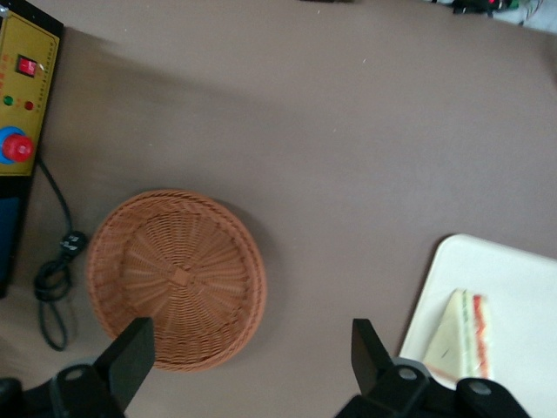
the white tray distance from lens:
52.8 cm
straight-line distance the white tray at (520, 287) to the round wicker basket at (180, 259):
54.5 cm
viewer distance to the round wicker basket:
55.8 cm
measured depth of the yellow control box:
48.9 cm
